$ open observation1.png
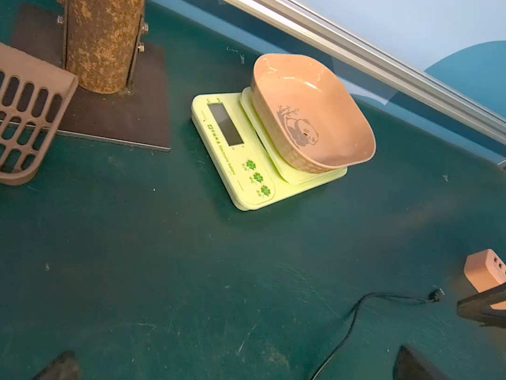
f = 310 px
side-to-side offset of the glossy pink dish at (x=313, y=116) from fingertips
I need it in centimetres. 8.9 to the right
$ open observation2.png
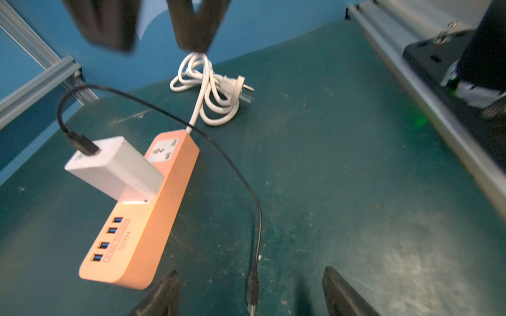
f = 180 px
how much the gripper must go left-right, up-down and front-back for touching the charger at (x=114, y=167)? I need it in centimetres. 10.0 to the left; 3.1 up; 5.5 forward
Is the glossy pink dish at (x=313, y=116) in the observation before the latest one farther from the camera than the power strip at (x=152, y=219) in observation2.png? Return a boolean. true
